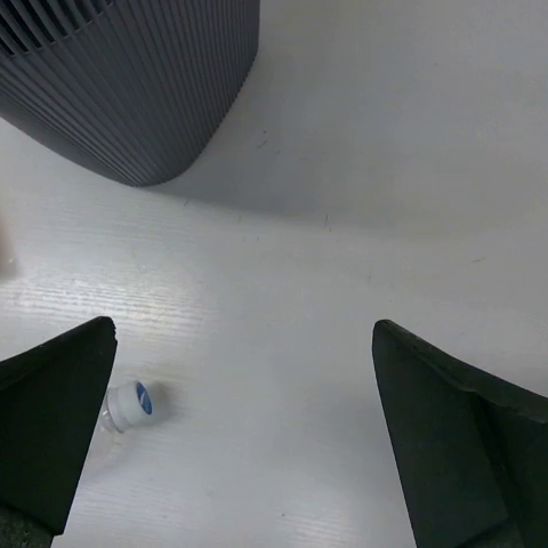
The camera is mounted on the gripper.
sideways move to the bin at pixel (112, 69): left 6.6cm
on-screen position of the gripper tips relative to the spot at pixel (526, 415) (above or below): above
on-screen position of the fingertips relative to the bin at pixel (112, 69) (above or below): below
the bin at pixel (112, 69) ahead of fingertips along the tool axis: 13.2cm
